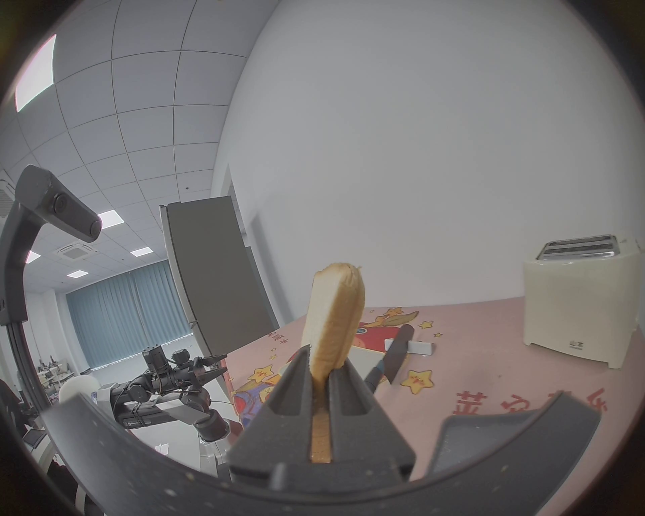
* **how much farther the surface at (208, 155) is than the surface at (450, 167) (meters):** 1.638
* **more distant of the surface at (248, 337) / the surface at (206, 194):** surface at (206, 194)
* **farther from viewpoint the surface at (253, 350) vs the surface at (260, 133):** surface at (260, 133)
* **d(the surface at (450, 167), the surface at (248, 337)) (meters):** 1.325
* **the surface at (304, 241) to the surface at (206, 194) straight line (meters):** 3.042
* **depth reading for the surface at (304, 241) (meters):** 0.941
